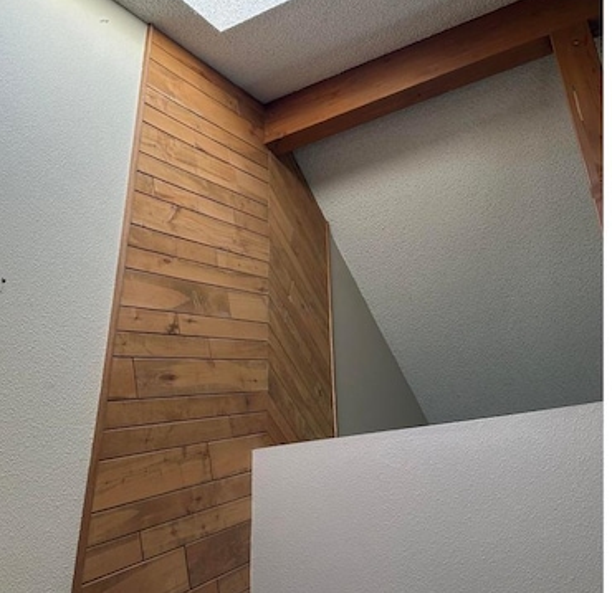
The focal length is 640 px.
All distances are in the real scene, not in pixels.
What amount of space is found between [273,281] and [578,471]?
1.55 metres

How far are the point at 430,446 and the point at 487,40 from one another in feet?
5.56

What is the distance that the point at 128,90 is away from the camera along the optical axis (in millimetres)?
2409

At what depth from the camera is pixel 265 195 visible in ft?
10.0

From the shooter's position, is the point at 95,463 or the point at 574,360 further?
the point at 574,360

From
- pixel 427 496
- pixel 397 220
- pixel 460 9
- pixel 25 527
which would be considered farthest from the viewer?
pixel 397 220

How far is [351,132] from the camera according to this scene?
10.6 feet

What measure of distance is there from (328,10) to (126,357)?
1561 mm

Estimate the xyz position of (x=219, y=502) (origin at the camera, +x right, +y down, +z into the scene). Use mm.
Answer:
(-316, 769, 2418)

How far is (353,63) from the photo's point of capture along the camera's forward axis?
2893 mm

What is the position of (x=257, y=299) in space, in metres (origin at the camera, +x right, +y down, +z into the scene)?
(-0.21, 0.01, 2.82)

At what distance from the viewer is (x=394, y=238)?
11.3ft

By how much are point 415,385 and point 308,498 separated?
69.3 inches

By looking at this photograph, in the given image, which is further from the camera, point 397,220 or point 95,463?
point 397,220

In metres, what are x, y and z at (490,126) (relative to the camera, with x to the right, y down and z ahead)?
(0.89, -0.82, 2.99)

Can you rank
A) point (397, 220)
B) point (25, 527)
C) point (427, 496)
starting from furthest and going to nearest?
1. point (397, 220)
2. point (427, 496)
3. point (25, 527)

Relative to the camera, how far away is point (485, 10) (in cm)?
262

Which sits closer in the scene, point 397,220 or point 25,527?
point 25,527

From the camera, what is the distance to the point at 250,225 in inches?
114

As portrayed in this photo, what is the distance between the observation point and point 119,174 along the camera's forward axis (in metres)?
2.30

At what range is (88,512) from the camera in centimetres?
194

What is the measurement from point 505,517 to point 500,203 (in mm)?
1660

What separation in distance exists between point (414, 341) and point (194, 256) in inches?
68.6
